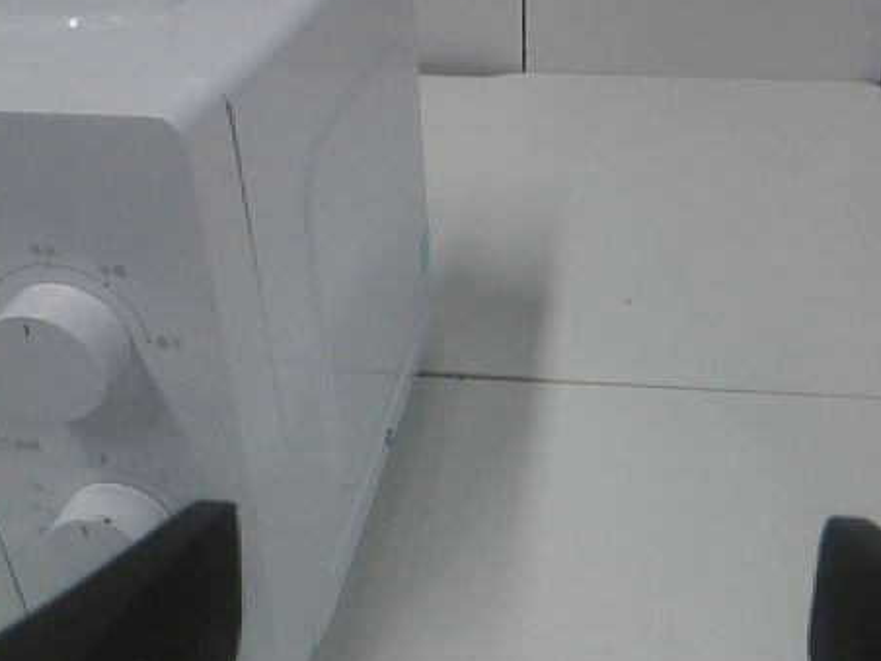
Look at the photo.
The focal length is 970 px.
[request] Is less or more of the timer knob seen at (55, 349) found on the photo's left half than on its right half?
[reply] more
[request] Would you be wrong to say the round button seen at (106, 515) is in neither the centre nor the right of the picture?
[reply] no
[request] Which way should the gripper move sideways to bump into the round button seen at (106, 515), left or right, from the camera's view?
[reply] left
